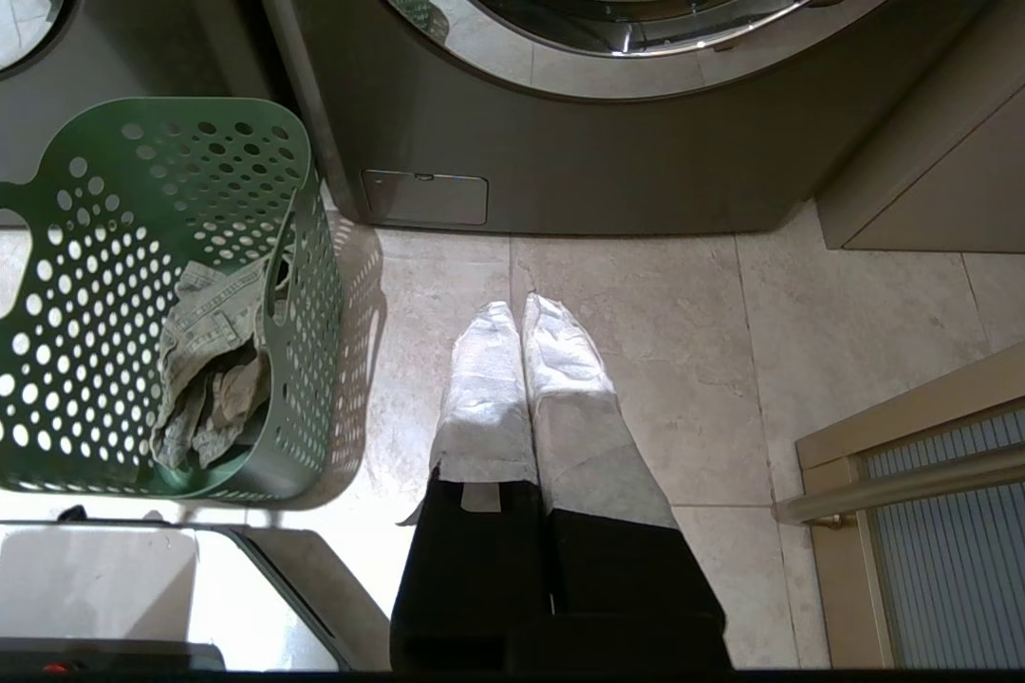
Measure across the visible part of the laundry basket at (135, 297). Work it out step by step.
Actual size ~ 46.1 cm
Endpoints: (126, 493), (145, 98)
Size in the image = sqrt((145 - 126)**2 + (493 - 98)**2) = 395 px
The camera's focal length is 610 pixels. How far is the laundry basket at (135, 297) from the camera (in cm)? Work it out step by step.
Depth = focal length * actual size / size in the image = 610 * 46.1 / 395 = 71.2 cm
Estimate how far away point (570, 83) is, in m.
0.634
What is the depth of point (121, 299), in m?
0.736
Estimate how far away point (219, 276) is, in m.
0.847
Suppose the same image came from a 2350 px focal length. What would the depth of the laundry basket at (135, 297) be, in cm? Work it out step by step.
Depth = focal length * actual size / size in the image = 2350 * 46.1 / 395 = 274.3 cm
